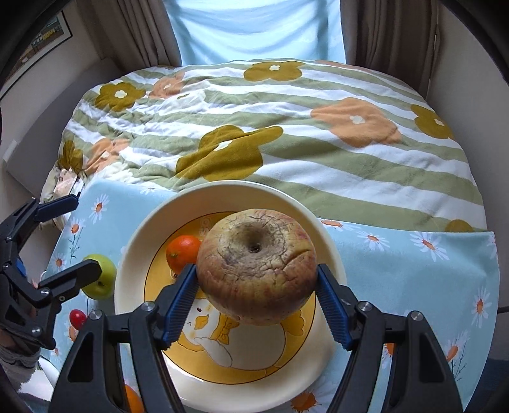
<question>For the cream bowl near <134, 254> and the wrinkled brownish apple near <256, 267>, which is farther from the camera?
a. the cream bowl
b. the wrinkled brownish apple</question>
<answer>a</answer>
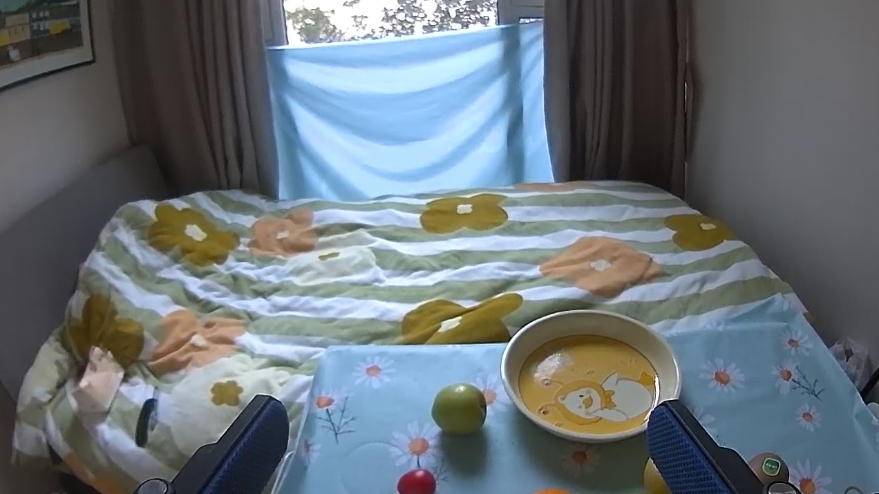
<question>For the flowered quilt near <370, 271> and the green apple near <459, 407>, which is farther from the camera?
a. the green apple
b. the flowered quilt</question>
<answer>b</answer>
